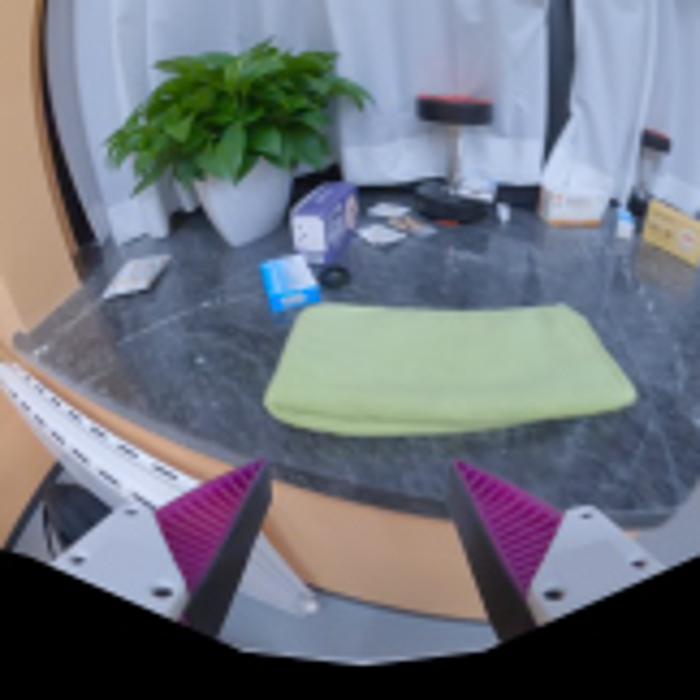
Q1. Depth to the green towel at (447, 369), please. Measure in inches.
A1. 15.4 inches

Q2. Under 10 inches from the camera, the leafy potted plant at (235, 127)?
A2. no

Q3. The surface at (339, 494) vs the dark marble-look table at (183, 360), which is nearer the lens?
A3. the surface at (339, 494)

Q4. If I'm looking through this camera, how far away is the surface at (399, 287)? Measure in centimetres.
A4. 57.0 centimetres

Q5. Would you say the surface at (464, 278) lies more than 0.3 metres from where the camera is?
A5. yes

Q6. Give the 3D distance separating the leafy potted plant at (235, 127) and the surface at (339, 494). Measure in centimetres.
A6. 51.7 centimetres

